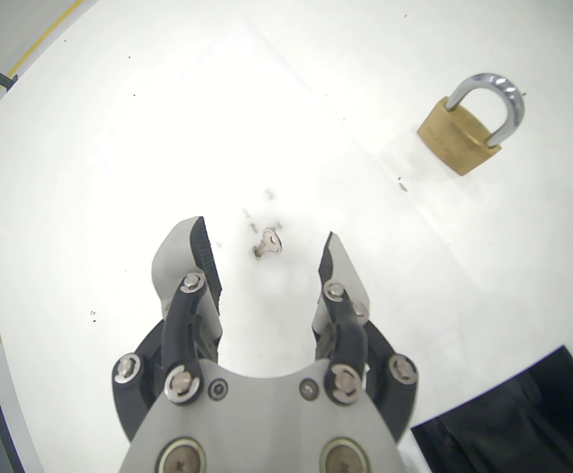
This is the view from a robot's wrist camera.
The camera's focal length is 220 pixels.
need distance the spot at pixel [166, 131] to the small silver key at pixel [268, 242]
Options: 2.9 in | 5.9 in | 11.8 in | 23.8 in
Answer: 5.9 in
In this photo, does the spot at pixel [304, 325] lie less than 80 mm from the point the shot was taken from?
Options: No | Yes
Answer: No
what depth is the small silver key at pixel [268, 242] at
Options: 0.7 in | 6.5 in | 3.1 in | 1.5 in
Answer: 6.5 in
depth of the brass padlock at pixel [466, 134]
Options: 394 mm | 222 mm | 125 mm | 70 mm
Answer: 125 mm
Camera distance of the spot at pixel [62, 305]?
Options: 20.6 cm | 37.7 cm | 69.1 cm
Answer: 20.6 cm
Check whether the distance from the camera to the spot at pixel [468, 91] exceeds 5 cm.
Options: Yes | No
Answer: Yes
